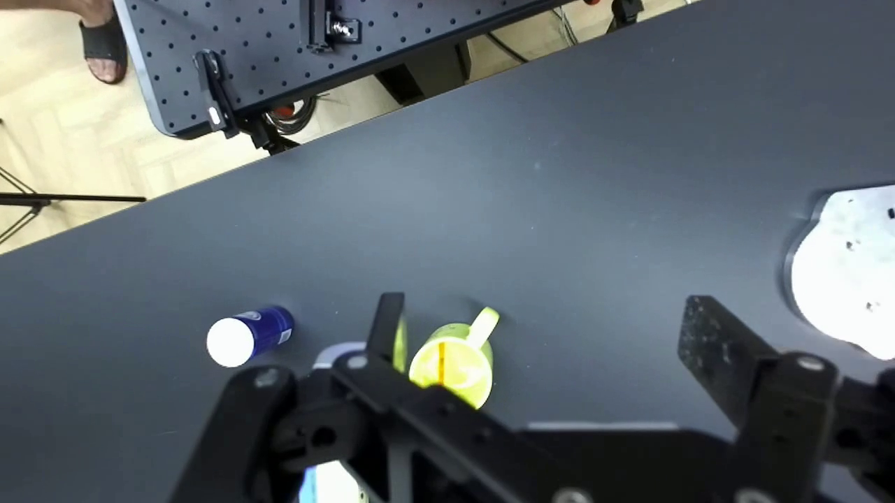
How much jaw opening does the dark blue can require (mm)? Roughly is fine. 49 millimeters
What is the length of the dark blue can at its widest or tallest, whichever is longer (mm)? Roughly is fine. 110 millimeters
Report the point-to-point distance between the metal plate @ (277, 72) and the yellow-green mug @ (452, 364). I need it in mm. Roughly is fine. 396 millimeters
